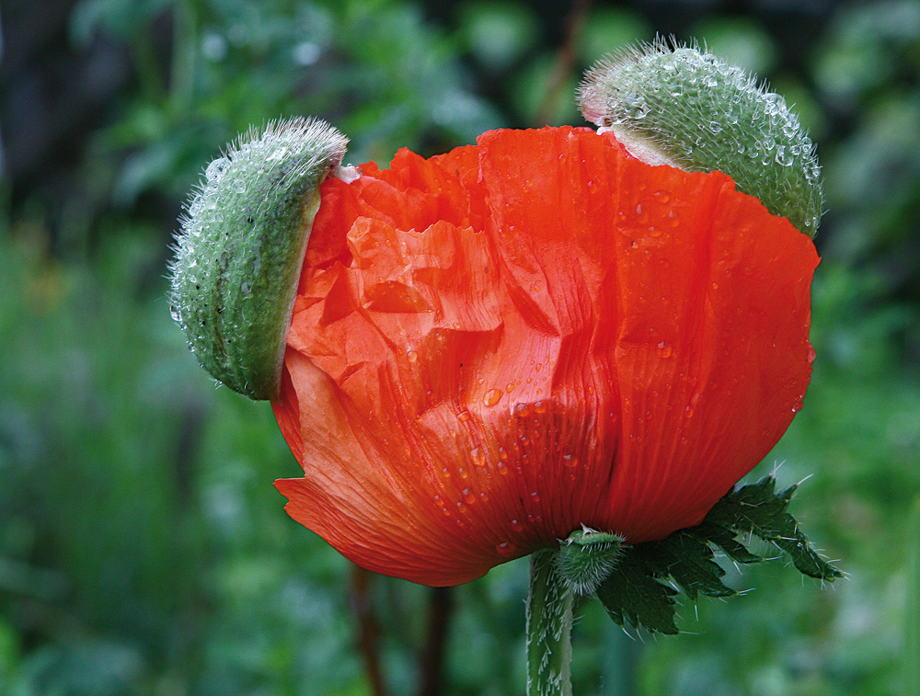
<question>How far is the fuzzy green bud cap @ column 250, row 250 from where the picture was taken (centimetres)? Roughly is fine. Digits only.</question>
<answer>16</answer>
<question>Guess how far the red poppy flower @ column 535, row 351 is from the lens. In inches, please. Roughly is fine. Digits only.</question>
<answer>6</answer>
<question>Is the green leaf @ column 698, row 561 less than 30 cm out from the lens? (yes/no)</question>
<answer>yes</answer>
